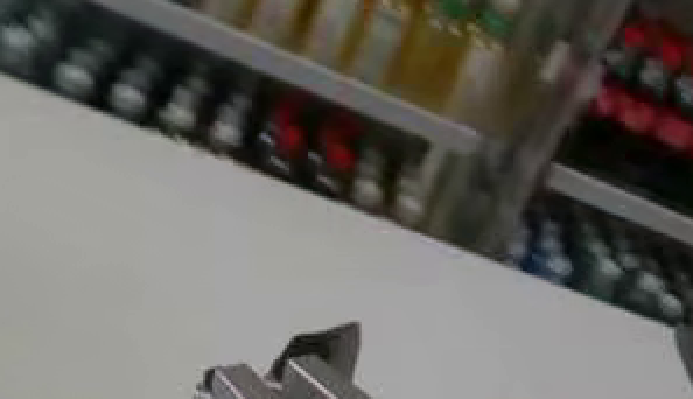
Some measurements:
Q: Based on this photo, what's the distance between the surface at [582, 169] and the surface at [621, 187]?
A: Looks like 7.2cm.
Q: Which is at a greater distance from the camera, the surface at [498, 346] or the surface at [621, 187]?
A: The surface at [621, 187] is further.
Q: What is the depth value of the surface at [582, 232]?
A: About 132.3cm.
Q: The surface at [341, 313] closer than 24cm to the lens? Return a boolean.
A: false
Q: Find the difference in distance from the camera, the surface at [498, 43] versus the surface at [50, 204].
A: It's 62.8cm deeper.
